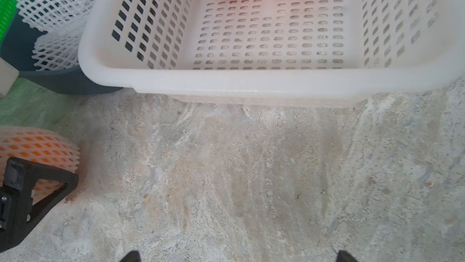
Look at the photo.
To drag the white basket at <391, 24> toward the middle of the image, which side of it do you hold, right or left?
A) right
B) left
B
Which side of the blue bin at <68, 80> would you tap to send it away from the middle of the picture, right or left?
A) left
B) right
B
